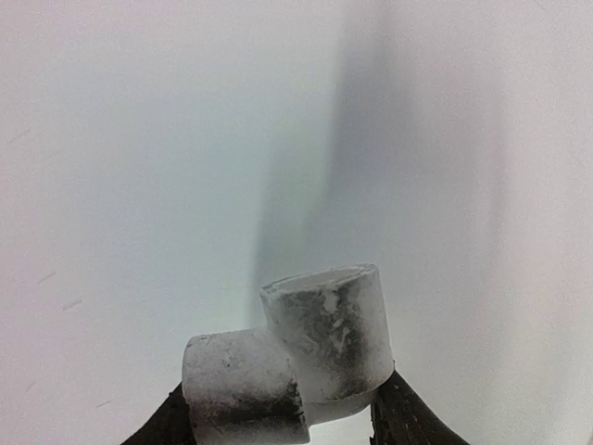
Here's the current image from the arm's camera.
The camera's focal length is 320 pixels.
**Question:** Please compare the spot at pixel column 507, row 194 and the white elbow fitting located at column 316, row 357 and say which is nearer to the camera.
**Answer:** the white elbow fitting located at column 316, row 357

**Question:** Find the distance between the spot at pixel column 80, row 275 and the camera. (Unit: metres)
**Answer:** around 0.162 metres

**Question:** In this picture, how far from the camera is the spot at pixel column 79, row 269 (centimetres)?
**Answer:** around 16.2 centimetres

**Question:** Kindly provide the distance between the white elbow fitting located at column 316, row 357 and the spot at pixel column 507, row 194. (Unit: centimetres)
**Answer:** around 13.1 centimetres

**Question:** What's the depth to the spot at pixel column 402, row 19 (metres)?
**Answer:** around 0.147 metres

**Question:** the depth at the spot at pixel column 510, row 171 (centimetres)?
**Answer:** around 13.8 centimetres

